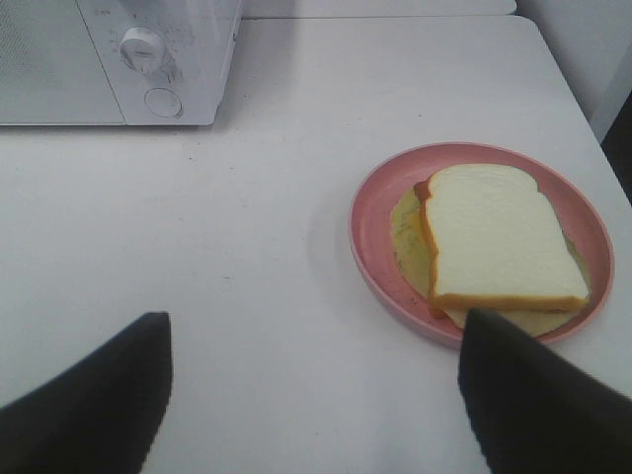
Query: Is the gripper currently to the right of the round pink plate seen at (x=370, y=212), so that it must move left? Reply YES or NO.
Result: NO
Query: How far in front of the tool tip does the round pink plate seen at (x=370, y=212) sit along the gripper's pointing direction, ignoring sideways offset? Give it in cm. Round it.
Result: approx. 31 centimetres
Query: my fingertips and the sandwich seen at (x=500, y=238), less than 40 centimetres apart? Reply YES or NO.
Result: YES
